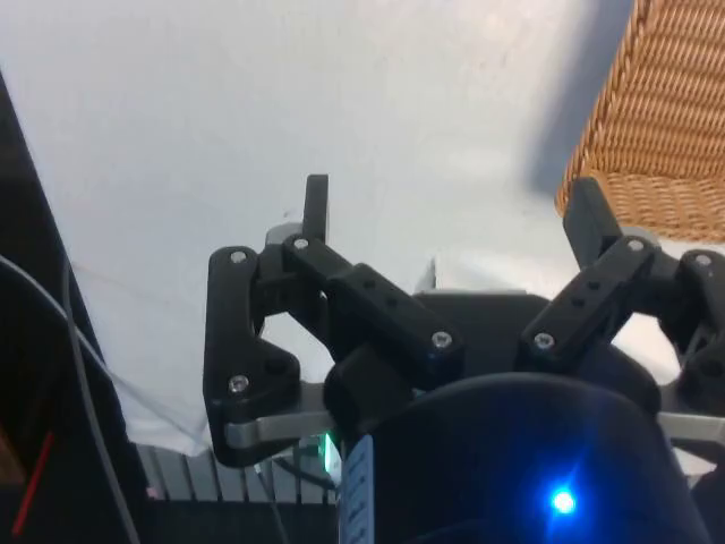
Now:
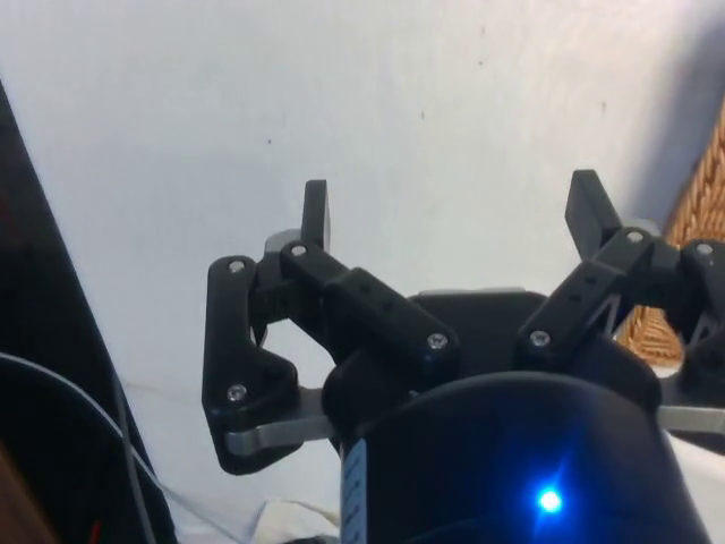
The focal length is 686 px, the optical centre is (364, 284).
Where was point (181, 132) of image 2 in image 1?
out of view
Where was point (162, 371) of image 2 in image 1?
[110, 244]
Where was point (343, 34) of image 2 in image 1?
out of view
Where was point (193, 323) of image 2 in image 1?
[140, 190]
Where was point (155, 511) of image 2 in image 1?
[107, 405]
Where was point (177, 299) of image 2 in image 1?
[123, 162]
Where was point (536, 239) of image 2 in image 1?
[480, 100]
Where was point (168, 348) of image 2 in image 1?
[115, 218]
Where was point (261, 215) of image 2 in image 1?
[206, 66]
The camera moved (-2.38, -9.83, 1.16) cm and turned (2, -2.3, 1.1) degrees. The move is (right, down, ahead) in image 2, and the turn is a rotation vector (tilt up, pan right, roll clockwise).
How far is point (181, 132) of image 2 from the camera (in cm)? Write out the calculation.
Match in image 1: out of view, so can't triangulate
Estimated depth ≈ 51.0 cm
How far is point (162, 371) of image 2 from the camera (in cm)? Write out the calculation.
Match in image 1: (110, 244)
Lens distortion: small
Corrected for the turn = (110, 244) rotated by (-2, 2.3, -1.1) degrees = (141, 273)
Disparity in y = 273 - 371 = -98 px
Pixels from centre = 273 - 284 = -11 px
Depth = (focal length × move down - pixels from centre × move ahead) / disparity = (686 × (-9.83) - (-11) × 1.16) / (-98) = (-6743.38 - (-12.76)) / (-98) = -6730.62 / (-98) = 68.7 cm
